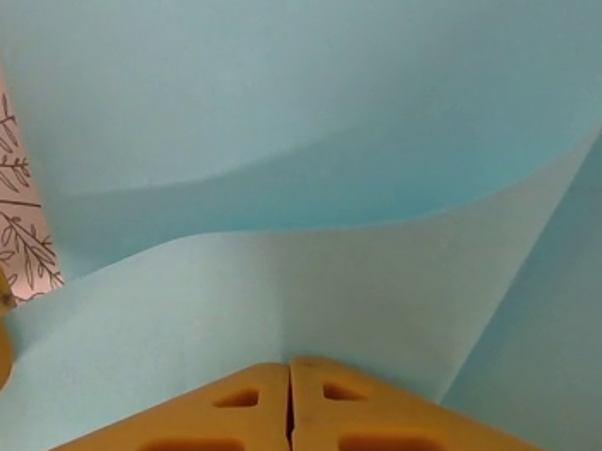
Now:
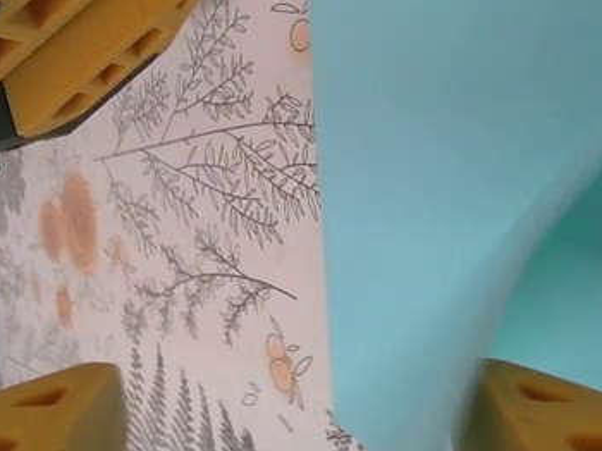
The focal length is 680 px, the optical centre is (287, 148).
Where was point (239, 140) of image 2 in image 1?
[12, 220]
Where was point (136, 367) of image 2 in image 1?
out of view
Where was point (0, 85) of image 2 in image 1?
out of view
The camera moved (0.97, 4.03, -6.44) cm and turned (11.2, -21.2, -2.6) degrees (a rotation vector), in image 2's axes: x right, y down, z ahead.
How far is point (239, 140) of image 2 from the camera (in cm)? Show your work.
In image 1: (12, 220)
Lens distortion: small
Corrected for the turn = (12, 220) rotated by (-11.2, 21.2, 2.6) degrees = (267, 343)
Disparity in y = 343 - 140 = 203 px
Pixels from centre = 343 - 148 = 195 px
Depth = (focal length × move down - pixels from centre × move ahead) / disparity = (680 × 4.03 - 195 × (-6.44)) / 203 = (2740.4 - (-1255.8)) / 203 = 3996.2 / 203 = 19.7 cm
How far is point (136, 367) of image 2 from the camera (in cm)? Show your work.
In image 1: out of view, so can't triangulate
Estimated depth ≈ 27.2 cm
